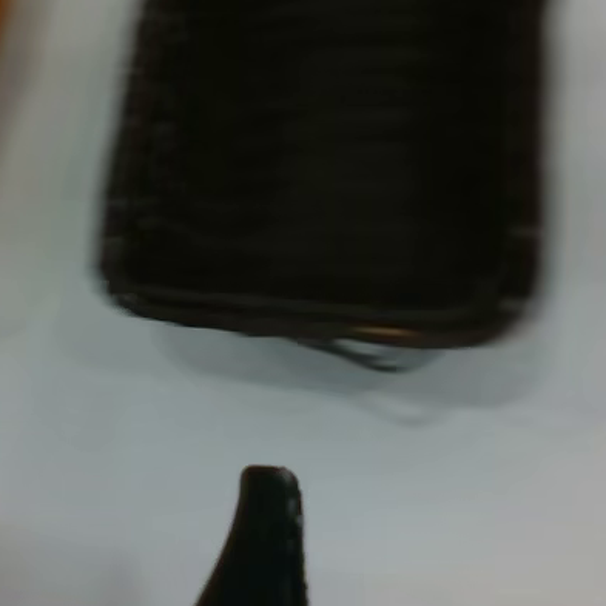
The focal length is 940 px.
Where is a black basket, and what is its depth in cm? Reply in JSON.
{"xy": [327, 176], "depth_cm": 56.3}
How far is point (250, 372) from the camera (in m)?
0.541
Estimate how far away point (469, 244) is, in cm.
51.9
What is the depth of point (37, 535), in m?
0.538
